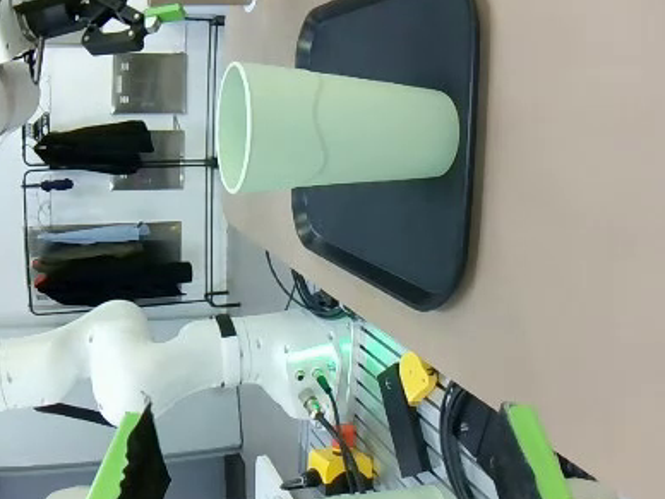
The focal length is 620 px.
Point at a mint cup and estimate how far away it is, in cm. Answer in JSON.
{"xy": [295, 129], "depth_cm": 37.4}
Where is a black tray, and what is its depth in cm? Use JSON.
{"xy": [408, 28], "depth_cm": 48.2}
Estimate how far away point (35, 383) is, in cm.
85.7
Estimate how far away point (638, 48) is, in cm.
27.9
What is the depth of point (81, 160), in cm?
372.5
